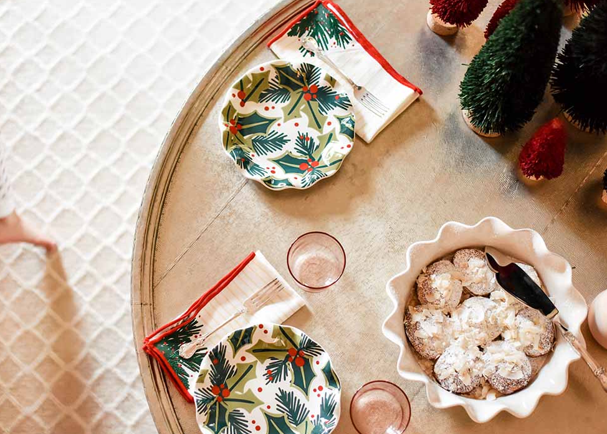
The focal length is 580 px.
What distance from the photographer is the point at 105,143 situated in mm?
1816

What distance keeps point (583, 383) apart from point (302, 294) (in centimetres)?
51

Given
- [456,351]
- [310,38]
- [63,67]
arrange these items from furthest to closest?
[63,67]
[310,38]
[456,351]

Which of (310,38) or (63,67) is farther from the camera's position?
(63,67)

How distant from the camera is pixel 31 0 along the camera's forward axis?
1901 millimetres

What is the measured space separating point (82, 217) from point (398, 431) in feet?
3.91

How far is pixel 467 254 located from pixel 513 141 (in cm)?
27

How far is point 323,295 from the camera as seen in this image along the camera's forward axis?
106cm

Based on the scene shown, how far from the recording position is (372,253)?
1.07 m

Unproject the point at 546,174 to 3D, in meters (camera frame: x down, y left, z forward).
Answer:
(-0.07, -0.43, 1.04)

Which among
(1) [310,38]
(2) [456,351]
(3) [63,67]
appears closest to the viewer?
(2) [456,351]

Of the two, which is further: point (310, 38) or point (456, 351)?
point (310, 38)

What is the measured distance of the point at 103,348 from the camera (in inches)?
66.6

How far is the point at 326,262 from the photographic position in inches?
42.0

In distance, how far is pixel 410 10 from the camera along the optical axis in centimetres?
116

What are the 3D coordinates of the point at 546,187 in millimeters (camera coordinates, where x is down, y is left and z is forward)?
(-56, -455, 1108)

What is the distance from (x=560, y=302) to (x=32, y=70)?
1.68m

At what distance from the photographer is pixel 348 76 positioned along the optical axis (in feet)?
3.75

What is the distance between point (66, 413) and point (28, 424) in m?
0.11

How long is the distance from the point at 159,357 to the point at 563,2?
33.9 inches

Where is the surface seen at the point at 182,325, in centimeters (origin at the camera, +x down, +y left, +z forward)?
(19, 21, 103)

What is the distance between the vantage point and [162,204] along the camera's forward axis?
1.07 m

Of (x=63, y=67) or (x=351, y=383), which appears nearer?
(x=351, y=383)
